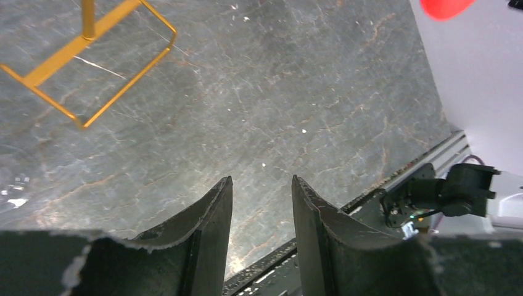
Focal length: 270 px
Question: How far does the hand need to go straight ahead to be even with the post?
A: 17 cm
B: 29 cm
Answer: A

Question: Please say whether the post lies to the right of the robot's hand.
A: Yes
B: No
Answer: B

